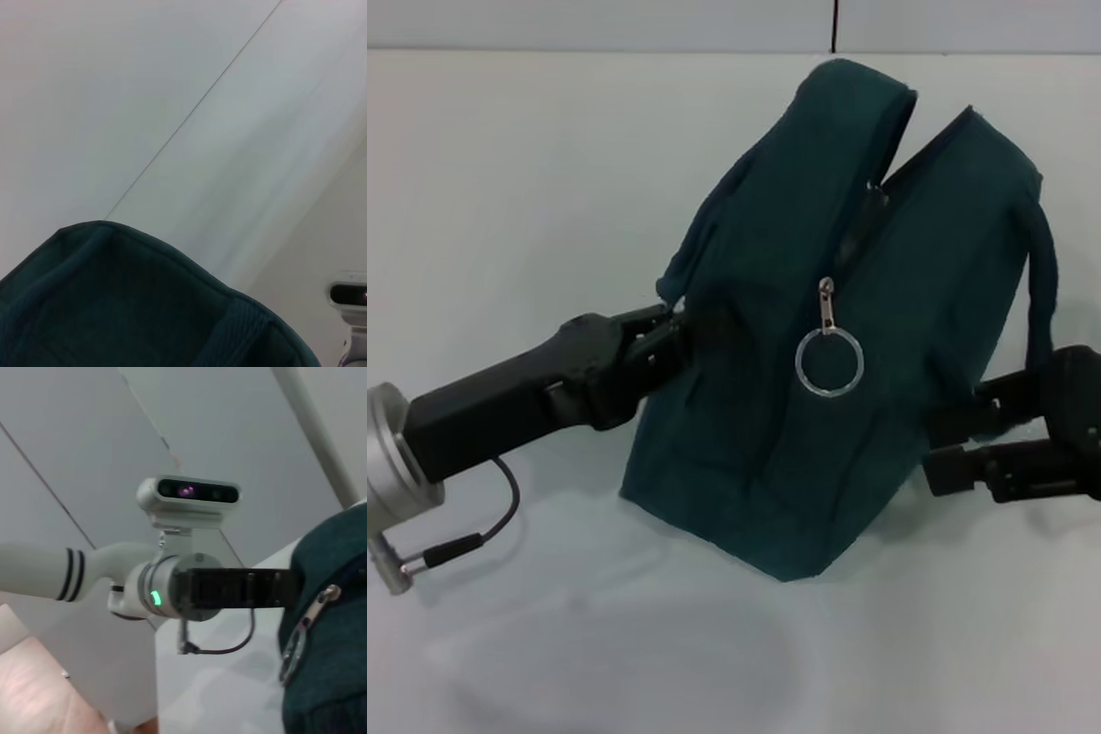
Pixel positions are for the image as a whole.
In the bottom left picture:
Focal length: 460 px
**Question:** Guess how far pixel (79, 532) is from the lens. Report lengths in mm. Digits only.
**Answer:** 1390

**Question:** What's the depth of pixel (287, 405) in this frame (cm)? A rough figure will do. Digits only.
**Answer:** 126

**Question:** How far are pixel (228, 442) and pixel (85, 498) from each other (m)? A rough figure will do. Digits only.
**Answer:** 0.44

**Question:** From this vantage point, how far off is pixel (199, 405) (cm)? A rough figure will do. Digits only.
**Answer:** 126

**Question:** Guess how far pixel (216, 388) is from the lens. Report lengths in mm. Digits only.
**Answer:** 1247

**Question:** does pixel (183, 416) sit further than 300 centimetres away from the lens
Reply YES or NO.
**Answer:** NO

